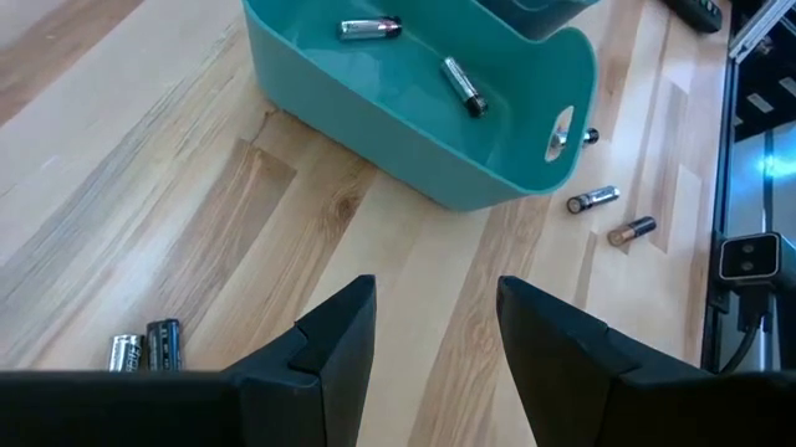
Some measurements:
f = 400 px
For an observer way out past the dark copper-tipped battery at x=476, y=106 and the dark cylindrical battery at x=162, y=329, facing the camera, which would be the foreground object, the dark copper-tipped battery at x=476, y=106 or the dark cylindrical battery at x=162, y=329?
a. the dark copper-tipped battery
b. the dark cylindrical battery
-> a. the dark copper-tipped battery
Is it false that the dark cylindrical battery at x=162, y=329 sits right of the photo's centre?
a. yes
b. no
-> a. yes
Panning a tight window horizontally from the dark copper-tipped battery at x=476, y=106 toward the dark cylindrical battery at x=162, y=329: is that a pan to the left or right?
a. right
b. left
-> b. left
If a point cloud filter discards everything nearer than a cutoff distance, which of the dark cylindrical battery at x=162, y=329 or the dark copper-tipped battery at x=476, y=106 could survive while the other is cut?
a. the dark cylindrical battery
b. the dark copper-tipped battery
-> b. the dark copper-tipped battery
